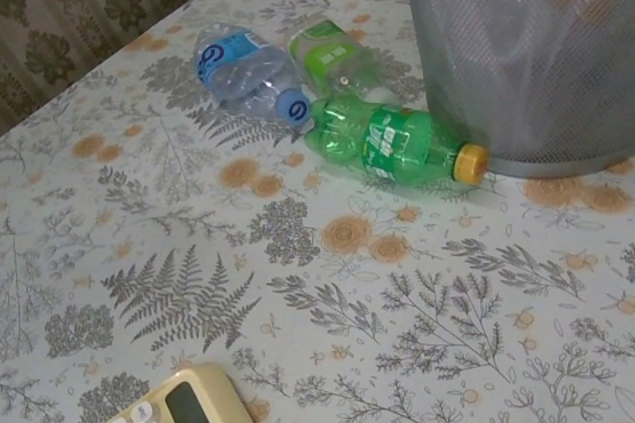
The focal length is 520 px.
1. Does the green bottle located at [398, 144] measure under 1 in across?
no
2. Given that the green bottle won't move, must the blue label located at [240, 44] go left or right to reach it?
right
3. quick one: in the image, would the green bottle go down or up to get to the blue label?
up
